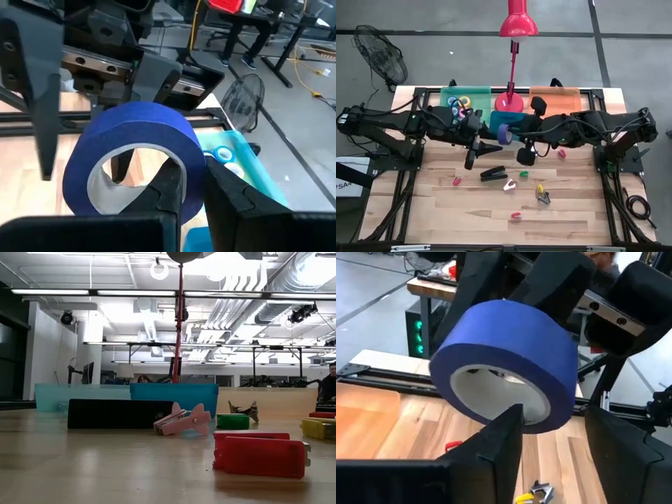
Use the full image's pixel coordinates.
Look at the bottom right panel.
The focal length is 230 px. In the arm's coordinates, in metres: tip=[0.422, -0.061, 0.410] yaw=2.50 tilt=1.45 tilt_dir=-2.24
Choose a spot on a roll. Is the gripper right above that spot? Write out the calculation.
Roll: pixel (508, 362)
Where the gripper would land: (555, 418)
Gap right in the picture ≈ -0.027 m
Gap up in the picture ≈ -0.016 m, ignoring height (the point only appears above the landing spot because of the viewpoint)
Picture right, in the arm's axes = (cos(yaw), sin(yaw)) = (cos(2.50), sin(2.50)) = (-0.801, 0.598)
Picture up, in the arm's axes = (-sin(yaw), cos(yaw)) = (-0.598, -0.801)
Move = gap right * picture right + gap up * picture up = -0.027 * (-0.801, 0.598) + (-0.016) * (-0.598, -0.801) = (0.031, -0.003) m
New position = tip + move = (0.422, -0.061) + (0.031, -0.003) = (0.453, -0.064) m
Distance to move = sqrt(0.031^2 + (-0.003)^2) = 0.031 m
Lined up (within 0.02 m)? 0.031 >= 0.02, so no
